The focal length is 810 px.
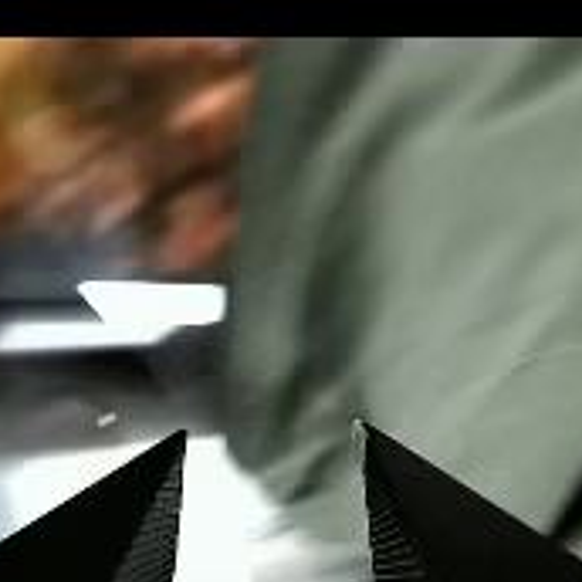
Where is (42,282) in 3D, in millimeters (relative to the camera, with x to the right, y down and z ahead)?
(-46, -2, 148)

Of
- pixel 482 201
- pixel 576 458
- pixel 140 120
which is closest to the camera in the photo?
pixel 140 120

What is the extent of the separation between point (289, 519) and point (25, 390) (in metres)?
0.109

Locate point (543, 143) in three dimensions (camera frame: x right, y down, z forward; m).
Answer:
(0.055, -0.032, 0.183)

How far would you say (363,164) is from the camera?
163 millimetres

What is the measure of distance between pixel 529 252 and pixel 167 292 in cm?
9.6

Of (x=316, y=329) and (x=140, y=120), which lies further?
(x=316, y=329)

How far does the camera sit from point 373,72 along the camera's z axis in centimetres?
15.0

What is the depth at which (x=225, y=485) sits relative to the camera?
0.217 meters

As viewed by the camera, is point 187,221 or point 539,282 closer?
point 187,221

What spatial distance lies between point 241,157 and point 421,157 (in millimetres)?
41

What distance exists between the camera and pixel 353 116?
154mm

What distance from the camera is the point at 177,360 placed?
0.581 feet

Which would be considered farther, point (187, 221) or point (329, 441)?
point (329, 441)

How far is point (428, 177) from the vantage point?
0.569 feet

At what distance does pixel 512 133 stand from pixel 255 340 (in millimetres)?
71

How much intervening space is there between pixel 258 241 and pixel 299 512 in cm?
11.1

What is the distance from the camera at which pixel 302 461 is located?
0.226 metres

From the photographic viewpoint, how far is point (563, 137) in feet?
0.603

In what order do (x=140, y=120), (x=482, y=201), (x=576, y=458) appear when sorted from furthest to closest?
(x=576, y=458) → (x=482, y=201) → (x=140, y=120)

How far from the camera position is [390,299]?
7.70 inches

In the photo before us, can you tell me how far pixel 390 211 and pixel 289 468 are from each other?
0.283 feet

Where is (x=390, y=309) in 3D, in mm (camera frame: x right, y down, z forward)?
(24, 5, 198)
